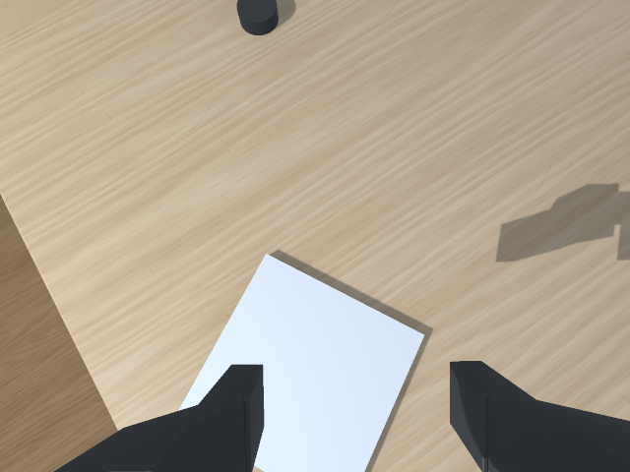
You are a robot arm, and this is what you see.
[request] How far does the hand need to go straight ahead to be even with the tile?
(A) 0.106 metres
(B) 0.165 metres
[reply] A
[request] how far do I still have to push forward to be even with the cap
(A) 0.035 metres
(B) 0.164 metres
(C) 0.075 metres
(D) 0.016 metres
[reply] B
[request] What is the Euclidean distance from the gripper fingertips to the spot at pixel [297, 120]?
(A) 0.428 metres
(B) 0.937 metres
(C) 0.196 metres
[reply] C
[request] 0.1 metres forward along the gripper axis — would that still leave it short of the spot at pixel [426, 12]?
(A) Yes
(B) No
[reply] A
[request] if the hand moves 0.18 metres straight ahead, does it still fall short of the spot at pixel [577, 292]
(A) No
(B) Yes
[reply] A
[request] The cap sideways from the fingers: how far?
(A) right by 0.051 metres
(B) left by 0.051 metres
[reply] B
[request] wrist cam: the cap above or below the jaws' center line, how far
(A) up by 0.188 metres
(B) down by 0.188 metres
[reply] A
